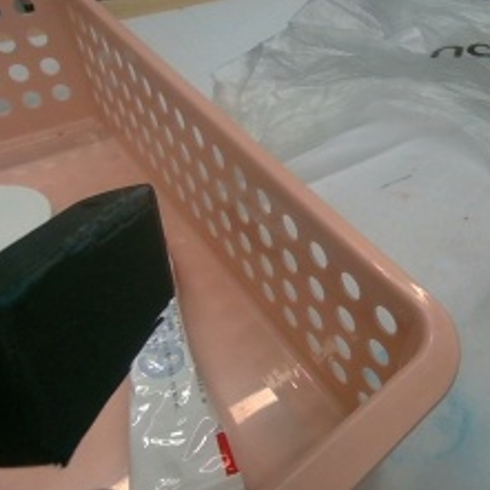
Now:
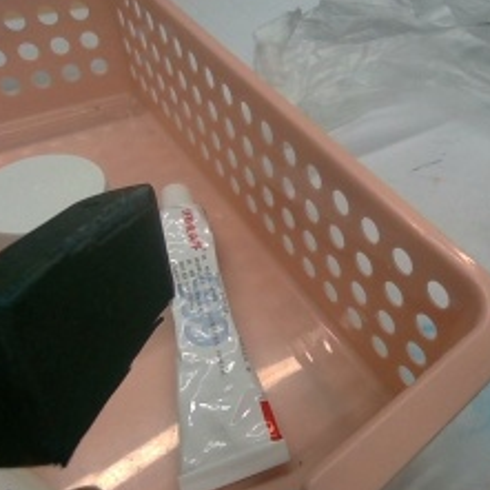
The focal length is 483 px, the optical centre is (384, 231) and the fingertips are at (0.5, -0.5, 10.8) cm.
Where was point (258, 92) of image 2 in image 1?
[207, 116]
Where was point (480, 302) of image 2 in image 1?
[422, 326]
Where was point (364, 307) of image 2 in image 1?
[321, 332]
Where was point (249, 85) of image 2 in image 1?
[198, 109]
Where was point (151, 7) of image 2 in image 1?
[106, 34]
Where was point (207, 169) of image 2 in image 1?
[169, 193]
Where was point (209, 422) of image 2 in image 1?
[161, 459]
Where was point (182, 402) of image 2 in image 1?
[134, 439]
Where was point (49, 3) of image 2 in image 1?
[6, 30]
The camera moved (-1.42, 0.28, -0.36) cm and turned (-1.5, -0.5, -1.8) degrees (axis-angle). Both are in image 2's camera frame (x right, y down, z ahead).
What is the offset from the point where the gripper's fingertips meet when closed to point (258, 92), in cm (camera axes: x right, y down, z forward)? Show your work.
In image 1: (207, 116)
Lens distortion: small
Corrected for the turn = (207, 116) rotated by (1.5, 0.5, 1.8) degrees = (214, 97)
Parallax in x = 214 − 258 = -44 px
Pixels from centre = 214 − 384 = -170 px
Depth = (focal length × move right − pixels from centre × move ahead) / parallax = (483 × (-1.42) − (-170) × (-0.36)) / (-44) = (-685.86 − 61.2) / (-44) = -747.06 / (-44) = 17.0 cm
Right of the camera = (x − centre x) × depth / focal length = (258 − 384) × 17.0 / 483 = -4.4 cm
Down from the camera = (y − centre y) × depth / focal length = (92 − 231) × 17.0 / 483 = -4.9 cm
Offset = (right, down, depth) − fingertips = (-4.4, -4.9, 17.0) − (0.5, -0.5, 10.8) = (-4.9, -4.4, 6.2) cm
Would the fingertips close on that exact spot? no
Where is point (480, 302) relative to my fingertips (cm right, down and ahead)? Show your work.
In image 1: (422, 326)
Lens distortion: small
Corrected for the turn = (422, 326) rotated by (1.5, 0.5, 1.8) degrees = (423, 314)
Parallax in x = 423 − 480 = -57 px
Pixels from centre = 423 − 384 = 39 px
Depth = (focal length × move right − pixels from centre × move ahead) / parallax = (483 × (-1.42) − 39 × (-0.36)) / (-57) = (-685.86 − (-14.04)) / (-57) = -671.82 / (-57) = 11.8 cm
Right of the camera = (x − centre x) × depth / focal length = (480 − 384) × 11.8 / 483 = 2.3 cm
Down from the camera = (y − centre y) × depth / focal length = (302 − 231) × 11.8 / 483 = 1.7 cm
Offset = (right, down, depth) − fingertips = (2.3, 1.7, 11.8) − (0.5, -0.5, 10.8) = (1.8, 2.2, 1.0) cm
Would the fingertips close on that exact spot? no
